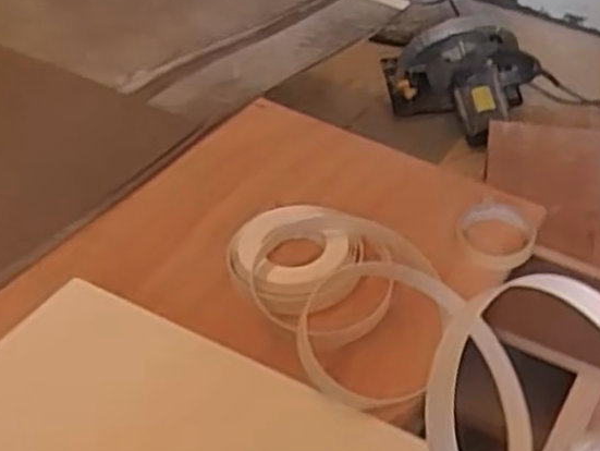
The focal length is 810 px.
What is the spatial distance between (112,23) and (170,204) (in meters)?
0.466

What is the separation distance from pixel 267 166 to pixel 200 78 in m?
0.178

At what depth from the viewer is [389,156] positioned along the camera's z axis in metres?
0.986

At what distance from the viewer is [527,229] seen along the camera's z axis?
87.0 centimetres

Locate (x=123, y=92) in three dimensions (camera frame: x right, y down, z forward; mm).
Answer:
(-217, -172, 1101)

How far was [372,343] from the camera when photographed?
2.687 feet

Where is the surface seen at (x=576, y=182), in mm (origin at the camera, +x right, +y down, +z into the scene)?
(454, -71, 1279)

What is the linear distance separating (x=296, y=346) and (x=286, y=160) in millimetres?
316

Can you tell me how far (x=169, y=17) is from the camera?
1279 millimetres

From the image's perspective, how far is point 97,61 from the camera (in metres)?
1.123

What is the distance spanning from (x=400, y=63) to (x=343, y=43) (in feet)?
1.193

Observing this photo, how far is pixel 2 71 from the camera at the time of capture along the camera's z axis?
1.190 m

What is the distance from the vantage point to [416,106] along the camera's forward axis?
5.318ft

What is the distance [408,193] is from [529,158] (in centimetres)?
53.5

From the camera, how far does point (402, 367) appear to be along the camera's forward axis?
2.664 ft

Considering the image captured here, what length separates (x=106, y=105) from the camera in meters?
1.125

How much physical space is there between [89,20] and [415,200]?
675 millimetres

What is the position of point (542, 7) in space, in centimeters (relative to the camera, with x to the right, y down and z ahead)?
(57.6, -52.2, 185.3)
